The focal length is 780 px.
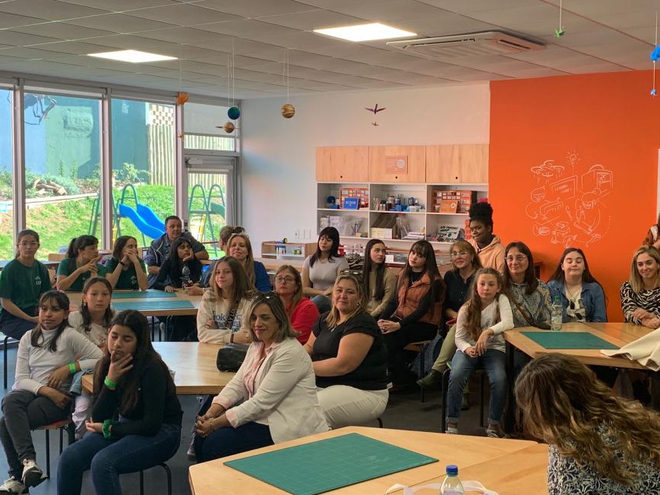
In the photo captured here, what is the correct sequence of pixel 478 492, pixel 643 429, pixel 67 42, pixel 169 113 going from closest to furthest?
pixel 643 429, pixel 478 492, pixel 67 42, pixel 169 113

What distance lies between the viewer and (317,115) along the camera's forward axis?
1152cm

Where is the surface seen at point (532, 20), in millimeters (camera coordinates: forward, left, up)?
(5894, -1531, 1712)

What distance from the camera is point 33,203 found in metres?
9.68

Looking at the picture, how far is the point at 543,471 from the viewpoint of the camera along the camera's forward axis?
9.17 feet

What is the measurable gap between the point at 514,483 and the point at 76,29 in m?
5.41

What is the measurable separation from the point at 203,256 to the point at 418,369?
2565 mm

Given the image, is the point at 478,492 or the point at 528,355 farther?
the point at 528,355

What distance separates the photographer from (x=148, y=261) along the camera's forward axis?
8446 mm

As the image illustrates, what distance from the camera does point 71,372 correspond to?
4588 millimetres

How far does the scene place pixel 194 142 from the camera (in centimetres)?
1175

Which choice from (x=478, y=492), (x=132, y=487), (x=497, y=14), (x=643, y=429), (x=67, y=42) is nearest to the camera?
(x=643, y=429)

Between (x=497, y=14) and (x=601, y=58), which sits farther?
(x=601, y=58)

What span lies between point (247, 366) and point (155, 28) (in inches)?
140

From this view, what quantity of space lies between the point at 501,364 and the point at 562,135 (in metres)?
4.51

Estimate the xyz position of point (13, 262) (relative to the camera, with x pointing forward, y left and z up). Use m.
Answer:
(6.60, 2.66, -0.12)

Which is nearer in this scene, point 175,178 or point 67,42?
point 67,42

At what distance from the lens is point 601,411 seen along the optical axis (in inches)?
85.7

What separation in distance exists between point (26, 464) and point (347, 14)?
369cm

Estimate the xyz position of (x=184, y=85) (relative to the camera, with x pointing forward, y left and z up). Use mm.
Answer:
(10573, 1967, 2188)

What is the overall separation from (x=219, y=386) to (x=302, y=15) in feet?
9.85

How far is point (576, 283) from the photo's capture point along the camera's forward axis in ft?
19.0

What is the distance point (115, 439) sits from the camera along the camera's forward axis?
3768 millimetres
